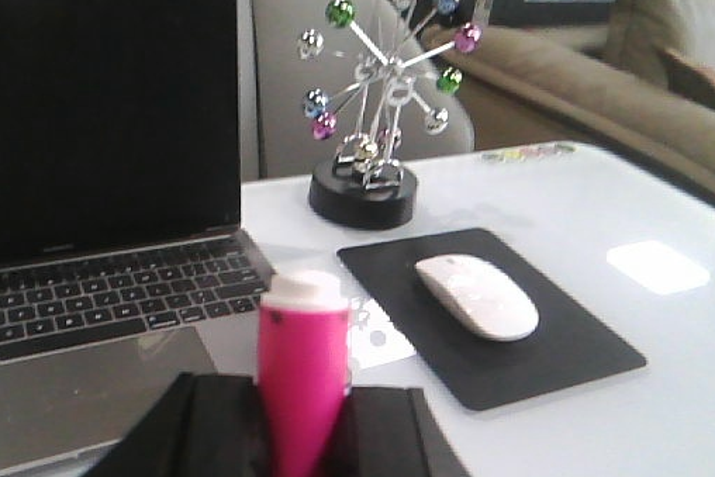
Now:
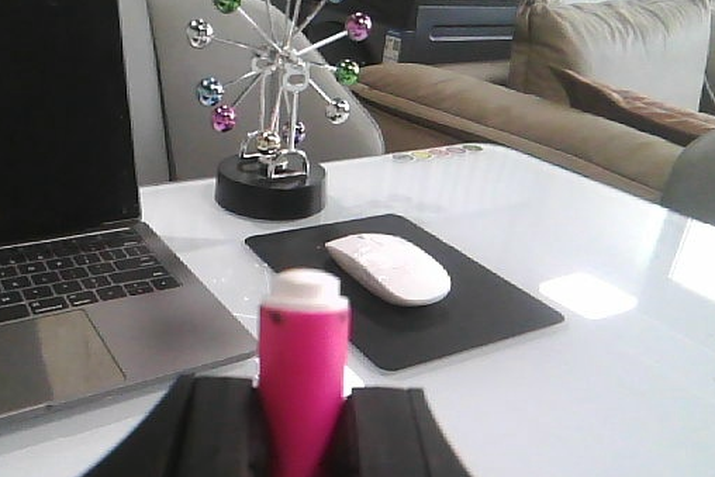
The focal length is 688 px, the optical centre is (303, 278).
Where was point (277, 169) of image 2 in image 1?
[372, 179]
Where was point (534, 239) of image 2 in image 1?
[622, 265]
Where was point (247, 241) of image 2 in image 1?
[338, 253]
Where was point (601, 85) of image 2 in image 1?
[704, 68]
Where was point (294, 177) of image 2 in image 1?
[387, 188]
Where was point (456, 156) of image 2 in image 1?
[548, 158]
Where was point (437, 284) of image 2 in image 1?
[524, 320]
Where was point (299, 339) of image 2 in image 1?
moved
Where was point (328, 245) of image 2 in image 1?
[418, 266]
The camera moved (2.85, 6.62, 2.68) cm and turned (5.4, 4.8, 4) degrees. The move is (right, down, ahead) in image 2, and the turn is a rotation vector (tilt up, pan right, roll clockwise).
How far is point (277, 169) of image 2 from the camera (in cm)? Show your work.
In image 1: (372, 179)
Lens distortion: small
Without the rotation = (372, 179) rotated by (-5.4, -4.8, -4) degrees = (309, 242)
Parallax in y = 242 − 169 = 73 px
Pixels from centre = 242 − 278 = -36 px
Depth = (focal length × move down − pixels from centre × move ahead) / parallax = (688 × 6.62 − (-36) × 2.68) / 73 = (4554.56 − (-96.48)) / 73 = 4651.04 / 73 = 63.7 cm
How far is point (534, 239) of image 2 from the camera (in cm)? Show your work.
In image 1: (622, 265)
Lens distortion: small
Without the rotation = (622, 265) rotated by (-5.4, -4.8, -4) degrees = (555, 310)
Parallax in y = 310 − 239 = 71 px
Pixels from centre = 310 − 278 = 32 px
Depth = (focal length × move down − pixels from centre × move ahead) / parallax = (688 × 6.62 − 32 × 2.68) / 71 = (4554.56 − 85.76) / 71 = 4468.8 / 71 = 62.9 cm
